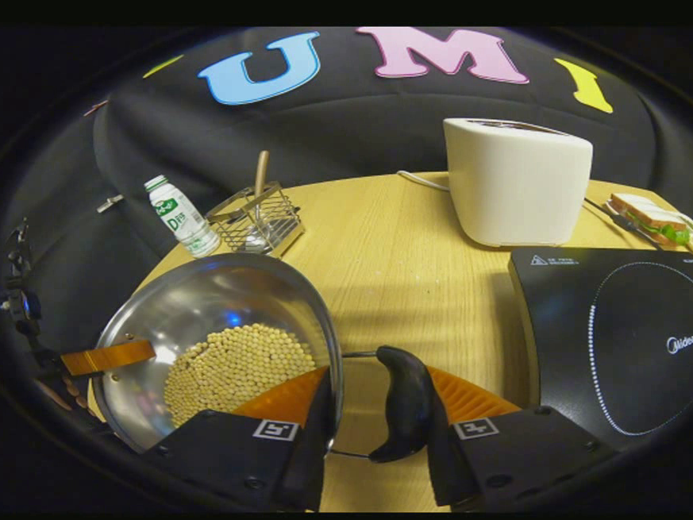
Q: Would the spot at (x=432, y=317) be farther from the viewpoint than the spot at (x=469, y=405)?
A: yes
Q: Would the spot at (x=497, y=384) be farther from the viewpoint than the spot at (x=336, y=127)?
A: no
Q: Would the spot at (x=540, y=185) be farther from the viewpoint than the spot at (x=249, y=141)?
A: no
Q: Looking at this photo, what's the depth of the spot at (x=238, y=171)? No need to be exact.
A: Depth: 0.64 m.
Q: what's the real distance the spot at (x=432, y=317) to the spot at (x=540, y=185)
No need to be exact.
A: They're about 0.18 m apart.
